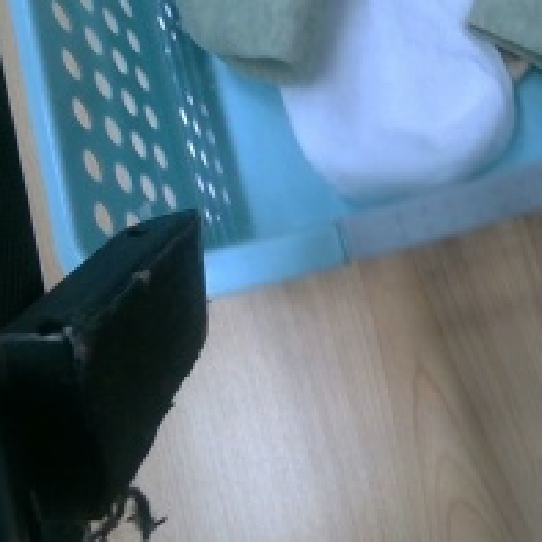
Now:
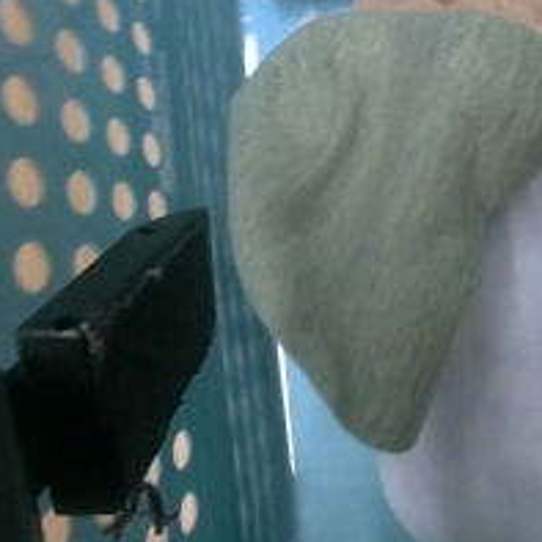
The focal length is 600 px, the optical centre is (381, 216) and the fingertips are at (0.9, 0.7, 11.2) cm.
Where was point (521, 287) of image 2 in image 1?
[374, 6]
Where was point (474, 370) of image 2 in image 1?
[350, 57]
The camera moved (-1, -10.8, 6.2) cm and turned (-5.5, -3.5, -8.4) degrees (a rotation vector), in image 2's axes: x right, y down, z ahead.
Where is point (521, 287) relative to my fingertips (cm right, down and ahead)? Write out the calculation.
In image 1: (374, 6)
Lens distortion: small
Without the rotation = (374, 6) rotated by (5.5, 3.5, 8.4) degrees = (447, -58)
Shift in y = -58 - 287 = -345 px
Pixels from centre = -58 - 216 = -274 px
Depth = (focal length · move down - pixels from centre · move ahead) / shift = (600 · (-10.8) - (-274) · 6.2) / (-345) = (-6480 - (-1698.8)) / (-345) = -4781.2 / (-345) = 13.9 cm
Right of the camera = (x - centre x) · depth / focal length = (521 - 381) · 13.9 / 600 = 3.2 cm
Down from the camera = (y - centre y) · depth / focal length = (287 - 216) · 13.9 / 600 = 1.6 cm
Offset = (right, down, depth) - fingertips = (3.2, 1.6, 13.9) - (0.9, 0.7, 11.2) = (2.3, 0.9, 2.7) cm
If I closed now, would that point be between the fingertips? no
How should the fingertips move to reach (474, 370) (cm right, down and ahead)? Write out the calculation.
In image 1: (350, 57)
Lens distortion: small
Without the rotation = (350, 57) rotated by (5.5, 3.5, 8.4) degrees = (415, -6)
Shift in y = -6 - 370 = -376 px
Pixels from centre = -6 - 216 = -222 px
Depth = (focal length · move down - pixels from centre · move ahead) / shift = (600 · (-10.8) - (-222) · 6.2) / (-376) = (-6480 - (-1376.4)) / (-376) = -5103.6 / (-376) = 13.6 cm
Right of the camera = (x - centre x) · depth / focal length = (474 - 381) · 13.6 / 600 = 2.1 cm
Down from the camera = (y - centre y) · depth / focal length = (370 - 216) · 13.6 / 600 = 3.5 cm
Offset = (right, down, depth) - fingertips = (2.1, 3.5, 13.6) - (0.9, 0.7, 11.2) = (1.2, 2.8, 2.4) cm
If I closed now, would that point be between the fingertips? no
